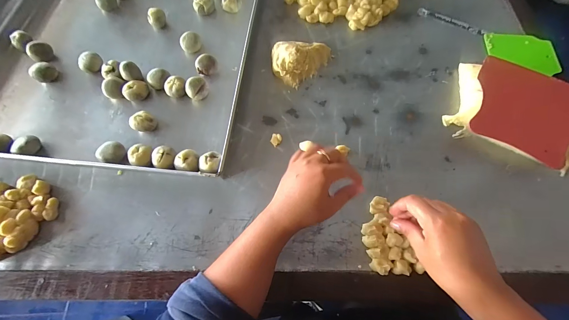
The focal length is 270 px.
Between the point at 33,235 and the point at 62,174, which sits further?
the point at 62,174

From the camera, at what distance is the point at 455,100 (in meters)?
0.473

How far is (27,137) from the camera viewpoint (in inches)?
17.44

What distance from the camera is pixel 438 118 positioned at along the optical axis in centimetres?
46.5

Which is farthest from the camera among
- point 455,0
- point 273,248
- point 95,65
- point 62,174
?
point 455,0

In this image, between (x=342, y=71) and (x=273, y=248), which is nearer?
(x=273, y=248)

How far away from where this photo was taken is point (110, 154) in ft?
1.406

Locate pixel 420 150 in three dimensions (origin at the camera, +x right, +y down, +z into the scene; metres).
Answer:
(0.228, -0.017, 0.448)

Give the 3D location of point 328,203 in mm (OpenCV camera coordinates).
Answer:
(57, 56, 342)

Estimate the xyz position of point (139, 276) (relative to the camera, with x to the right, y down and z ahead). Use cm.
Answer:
(-20.3, 16.2, 37.2)

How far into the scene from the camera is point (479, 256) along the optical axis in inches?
10.84

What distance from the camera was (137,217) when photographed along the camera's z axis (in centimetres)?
40.6

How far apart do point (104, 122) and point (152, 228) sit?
0.228 m

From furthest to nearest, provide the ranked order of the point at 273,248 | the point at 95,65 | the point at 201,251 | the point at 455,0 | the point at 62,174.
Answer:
the point at 455,0, the point at 95,65, the point at 62,174, the point at 201,251, the point at 273,248

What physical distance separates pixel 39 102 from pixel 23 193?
184 mm

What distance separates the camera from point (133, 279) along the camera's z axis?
368 mm

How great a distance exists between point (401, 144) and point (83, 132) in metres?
0.551

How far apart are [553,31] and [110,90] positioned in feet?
7.205

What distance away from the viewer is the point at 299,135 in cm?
45.4

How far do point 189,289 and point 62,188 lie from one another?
11.70 inches

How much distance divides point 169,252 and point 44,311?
3.347 feet

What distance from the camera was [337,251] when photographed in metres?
0.388

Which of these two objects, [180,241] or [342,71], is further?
[342,71]
